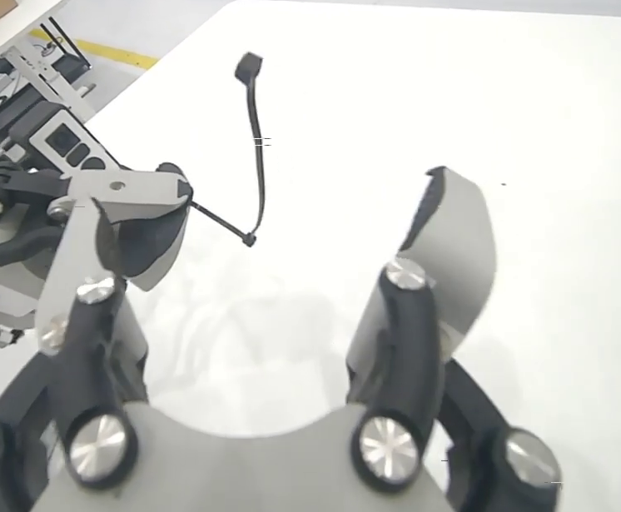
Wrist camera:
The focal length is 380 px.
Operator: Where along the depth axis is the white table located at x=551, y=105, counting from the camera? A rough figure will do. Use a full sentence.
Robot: From the look of it, the white table located at x=551, y=105 is 32 cm from the camera.
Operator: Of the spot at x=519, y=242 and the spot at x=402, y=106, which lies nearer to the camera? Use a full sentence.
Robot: Checking the spot at x=519, y=242 against the spot at x=402, y=106, the one with less depth is the spot at x=519, y=242.
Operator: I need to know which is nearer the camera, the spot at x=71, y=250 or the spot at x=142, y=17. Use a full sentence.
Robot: Of the spot at x=142, y=17 and the spot at x=71, y=250, the one nearer the lens is the spot at x=71, y=250.
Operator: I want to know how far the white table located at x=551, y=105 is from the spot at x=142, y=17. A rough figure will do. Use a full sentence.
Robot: The white table located at x=551, y=105 and the spot at x=142, y=17 are 274 cm apart.
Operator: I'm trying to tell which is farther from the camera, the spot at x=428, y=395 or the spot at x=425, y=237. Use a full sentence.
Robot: Out of the spot at x=428, y=395 and the spot at x=425, y=237, the one further from the camera is the spot at x=425, y=237.
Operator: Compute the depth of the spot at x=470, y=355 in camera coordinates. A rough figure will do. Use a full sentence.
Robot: Measured from the camera, the spot at x=470, y=355 is 26 cm away.
